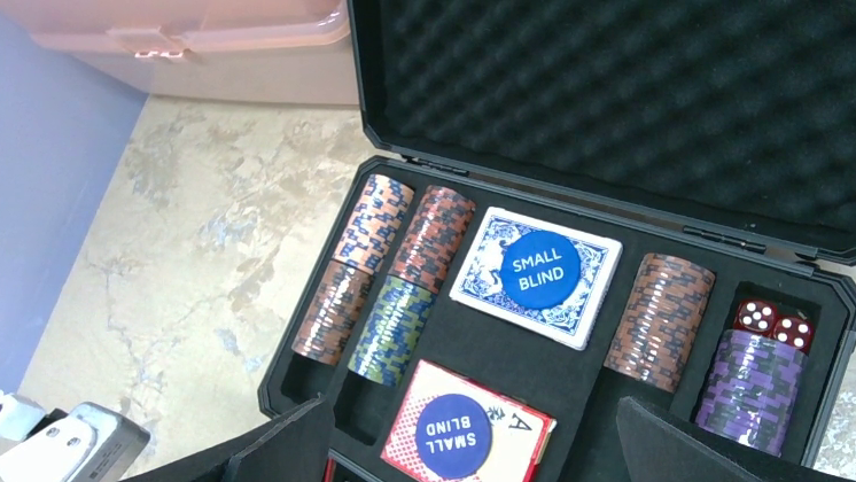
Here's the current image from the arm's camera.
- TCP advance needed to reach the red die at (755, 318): 9 cm
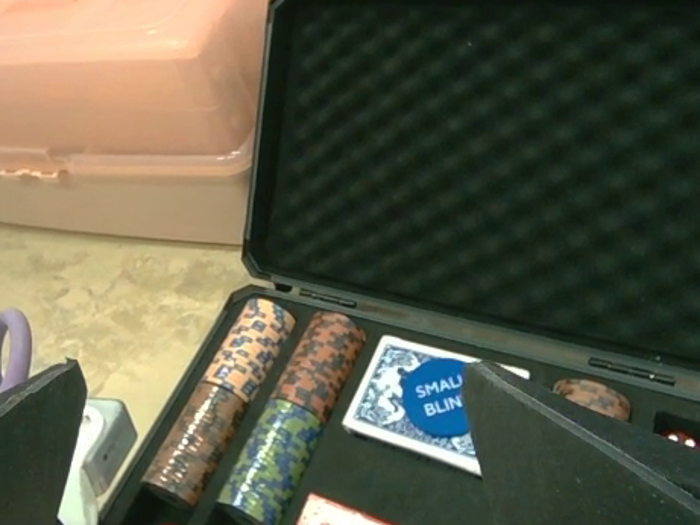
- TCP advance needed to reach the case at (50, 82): 36 cm
